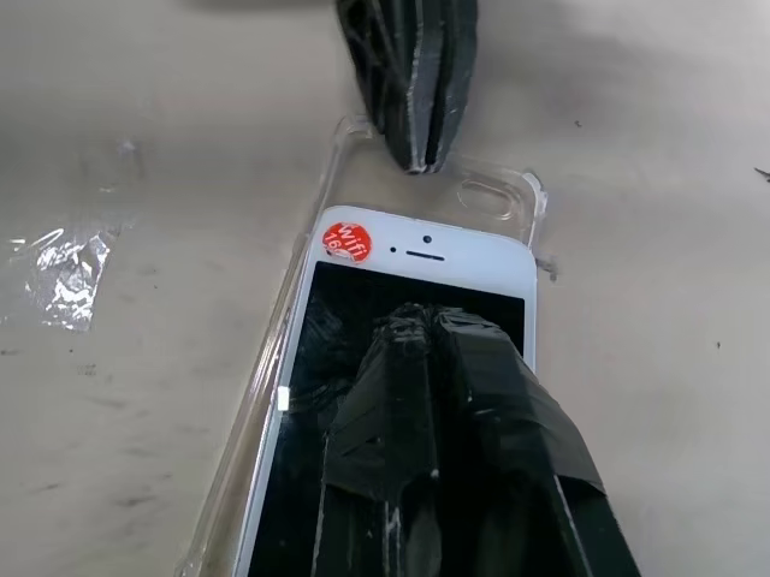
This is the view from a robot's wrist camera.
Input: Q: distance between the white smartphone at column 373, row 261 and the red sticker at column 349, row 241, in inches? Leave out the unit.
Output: 0.3
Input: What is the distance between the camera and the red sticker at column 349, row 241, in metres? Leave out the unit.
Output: 0.113
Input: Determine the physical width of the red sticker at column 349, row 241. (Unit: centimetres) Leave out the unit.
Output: 1.1
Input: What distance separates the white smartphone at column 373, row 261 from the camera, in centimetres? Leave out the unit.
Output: 11.1
